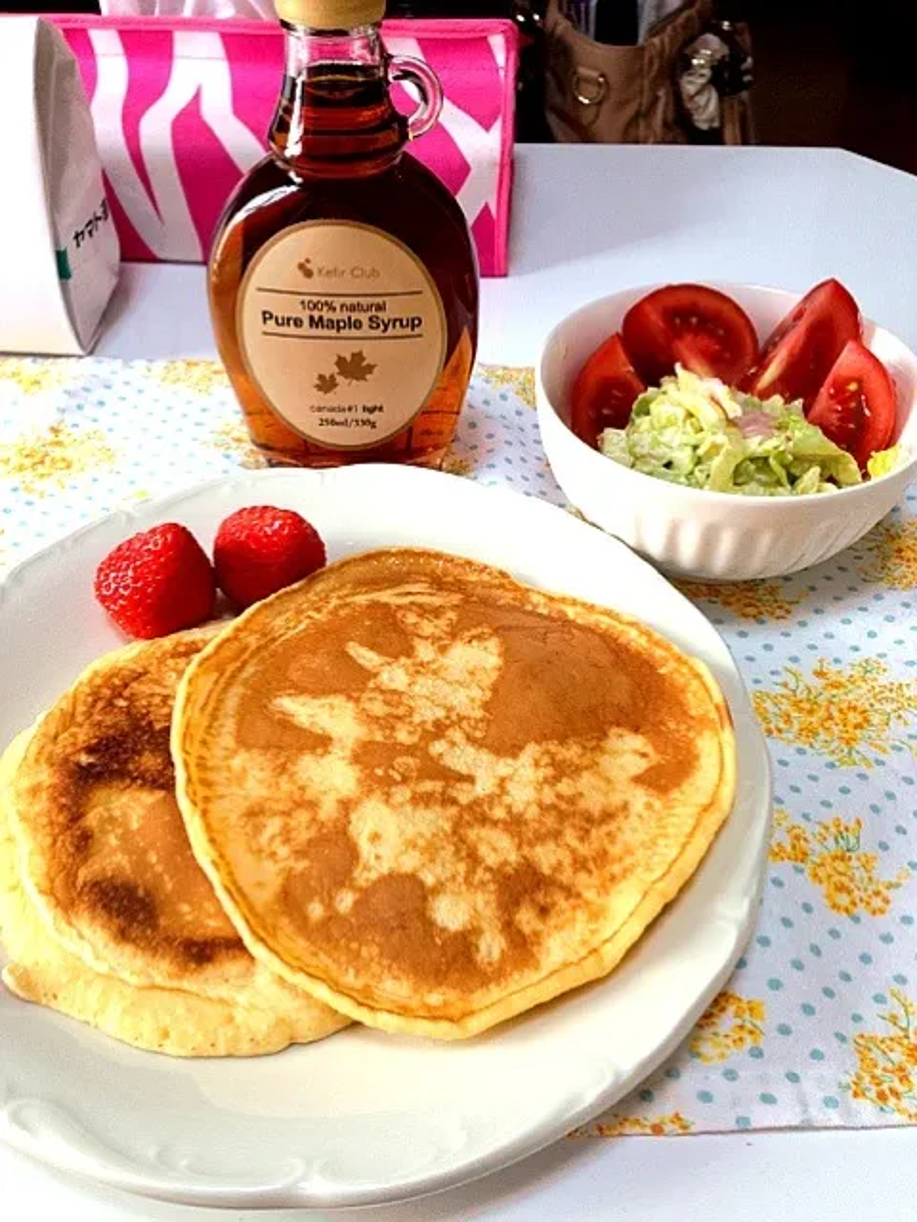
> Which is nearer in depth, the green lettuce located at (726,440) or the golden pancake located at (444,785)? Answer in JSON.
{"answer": "golden pancake"}
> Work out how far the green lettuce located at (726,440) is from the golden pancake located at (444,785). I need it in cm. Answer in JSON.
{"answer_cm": 16.1}
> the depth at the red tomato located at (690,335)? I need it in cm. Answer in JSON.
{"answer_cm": 61.7}
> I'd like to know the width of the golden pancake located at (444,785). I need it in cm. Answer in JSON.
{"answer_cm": 14.7}
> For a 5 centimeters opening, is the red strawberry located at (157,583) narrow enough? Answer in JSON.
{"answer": true}
